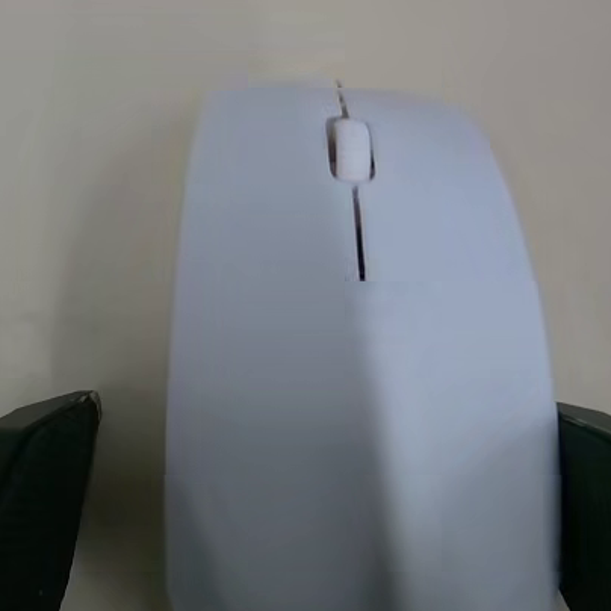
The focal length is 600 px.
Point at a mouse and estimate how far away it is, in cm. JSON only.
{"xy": [357, 401], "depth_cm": 7.8}
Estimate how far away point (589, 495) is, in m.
0.08
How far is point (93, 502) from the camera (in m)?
0.09
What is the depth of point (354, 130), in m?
0.10
